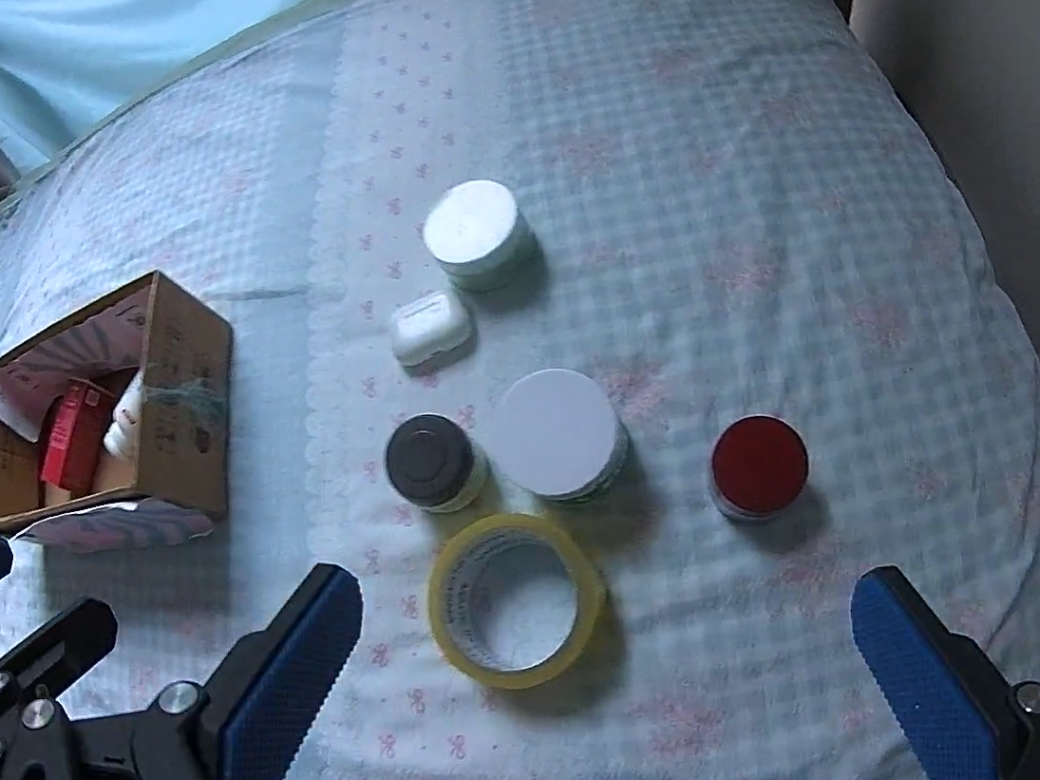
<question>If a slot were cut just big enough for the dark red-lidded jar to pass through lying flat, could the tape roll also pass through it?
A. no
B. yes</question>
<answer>A</answer>
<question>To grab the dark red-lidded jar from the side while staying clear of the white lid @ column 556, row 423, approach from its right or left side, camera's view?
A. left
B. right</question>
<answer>B</answer>
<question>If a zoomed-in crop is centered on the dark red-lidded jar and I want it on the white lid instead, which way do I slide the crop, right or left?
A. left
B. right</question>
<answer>A</answer>
